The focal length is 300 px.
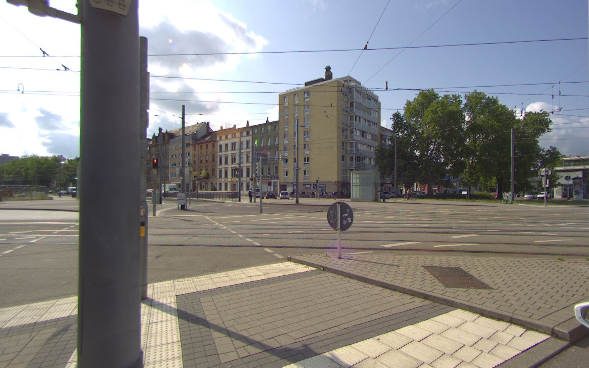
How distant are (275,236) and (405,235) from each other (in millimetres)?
4151

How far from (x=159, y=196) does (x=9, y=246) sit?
2614 cm

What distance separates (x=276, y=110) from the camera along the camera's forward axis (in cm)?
213

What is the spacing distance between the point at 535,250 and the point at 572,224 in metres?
8.69

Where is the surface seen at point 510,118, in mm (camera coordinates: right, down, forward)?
(44818, -13708, 63415)

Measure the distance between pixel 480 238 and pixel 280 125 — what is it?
6289 centimetres

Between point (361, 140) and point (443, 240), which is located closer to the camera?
point (443, 240)

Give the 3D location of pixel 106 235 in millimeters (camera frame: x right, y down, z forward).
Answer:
(-5586, 1398, 8881)

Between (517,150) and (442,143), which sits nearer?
(442,143)

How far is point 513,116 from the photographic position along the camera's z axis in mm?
63107

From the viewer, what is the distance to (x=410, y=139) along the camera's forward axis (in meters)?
64.5

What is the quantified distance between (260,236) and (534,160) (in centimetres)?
6529

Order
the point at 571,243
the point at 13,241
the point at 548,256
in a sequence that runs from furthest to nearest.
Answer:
the point at 571,243
the point at 13,241
the point at 548,256

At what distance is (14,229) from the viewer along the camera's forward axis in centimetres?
1009

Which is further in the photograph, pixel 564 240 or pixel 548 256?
pixel 564 240

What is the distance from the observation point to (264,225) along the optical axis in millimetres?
12132

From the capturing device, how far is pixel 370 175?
4311cm

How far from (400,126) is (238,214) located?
51.7 meters

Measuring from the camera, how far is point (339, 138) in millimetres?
60139

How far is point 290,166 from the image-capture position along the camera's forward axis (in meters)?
67.6

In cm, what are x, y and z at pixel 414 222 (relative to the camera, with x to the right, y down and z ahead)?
(521, 156, 1336)

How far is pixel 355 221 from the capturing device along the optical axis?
6750mm

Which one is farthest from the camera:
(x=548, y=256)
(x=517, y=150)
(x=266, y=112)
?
(x=517, y=150)
